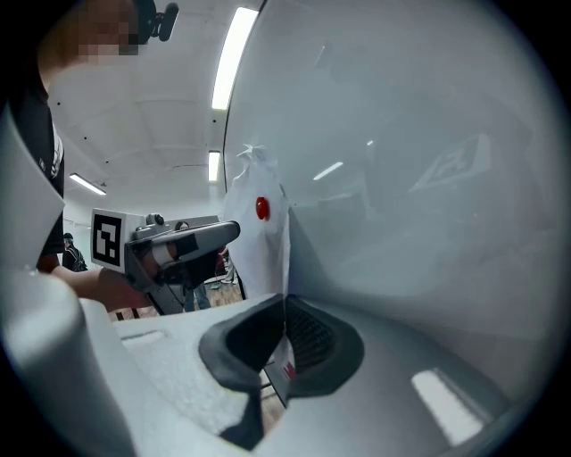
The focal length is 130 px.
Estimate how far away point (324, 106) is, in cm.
6.5
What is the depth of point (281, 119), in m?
0.109
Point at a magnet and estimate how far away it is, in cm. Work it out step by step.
Location: (260, 208)
Edge pixels: (262, 196), (262, 220)
Apparent size = 220 - 196 = 24 px
Physical size: about 2.9 cm
Depth = focal length * physical size / apparent size = 130 * 2.9 / 24 = 15.7 cm
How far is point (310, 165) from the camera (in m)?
0.087
